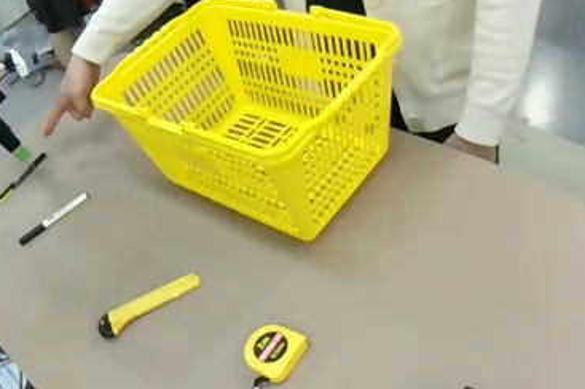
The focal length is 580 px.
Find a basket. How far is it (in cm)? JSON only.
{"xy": [259, 102], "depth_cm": 90.6}
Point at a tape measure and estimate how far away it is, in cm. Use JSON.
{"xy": [276, 346], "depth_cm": 62.5}
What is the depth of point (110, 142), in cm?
100.2
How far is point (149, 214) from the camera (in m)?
0.854
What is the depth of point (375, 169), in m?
0.761
